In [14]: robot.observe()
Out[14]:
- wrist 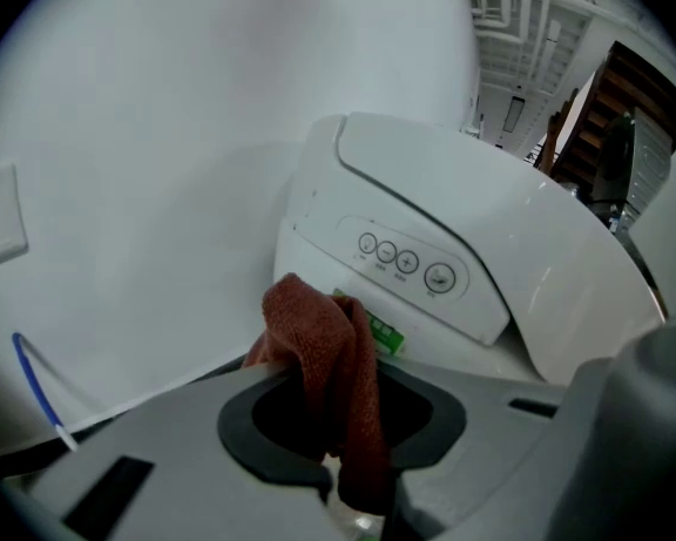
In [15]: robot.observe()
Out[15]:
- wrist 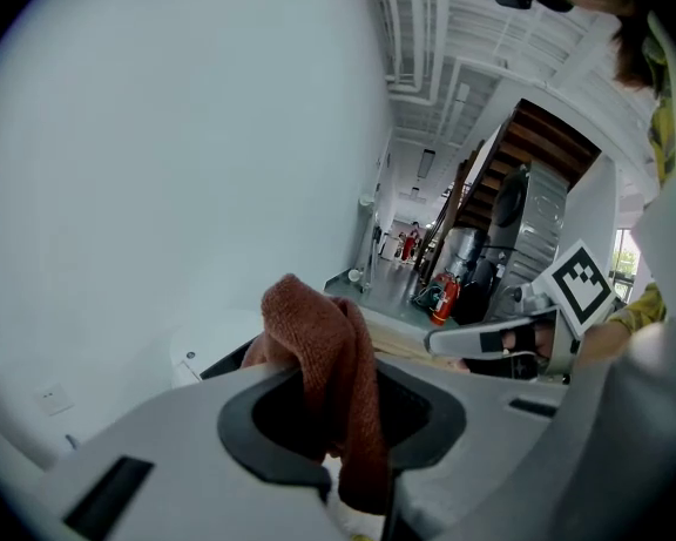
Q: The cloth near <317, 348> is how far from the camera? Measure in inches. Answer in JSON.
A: {"estimate_in": 3.1}
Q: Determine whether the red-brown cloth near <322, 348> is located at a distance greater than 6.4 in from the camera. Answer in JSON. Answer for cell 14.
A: {"estimate": false}
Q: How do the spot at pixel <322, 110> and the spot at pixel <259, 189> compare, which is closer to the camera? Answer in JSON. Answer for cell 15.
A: {"estimate": "spot at pixel <259, 189>"}
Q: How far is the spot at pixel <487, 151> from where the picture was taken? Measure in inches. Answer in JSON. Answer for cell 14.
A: {"estimate_in": 2.5}
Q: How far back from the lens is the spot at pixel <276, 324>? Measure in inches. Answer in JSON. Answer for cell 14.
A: {"estimate_in": 3.3}
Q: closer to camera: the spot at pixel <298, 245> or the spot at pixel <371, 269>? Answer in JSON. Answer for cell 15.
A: {"estimate": "spot at pixel <298, 245>"}
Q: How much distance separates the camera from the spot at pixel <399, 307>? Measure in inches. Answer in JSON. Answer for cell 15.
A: {"estimate_in": 66.0}
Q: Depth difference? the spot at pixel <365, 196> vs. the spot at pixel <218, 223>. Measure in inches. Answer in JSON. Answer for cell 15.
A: {"estimate_in": 48.4}
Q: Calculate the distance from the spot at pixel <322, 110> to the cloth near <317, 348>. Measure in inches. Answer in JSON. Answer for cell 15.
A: {"estimate_in": 40.1}
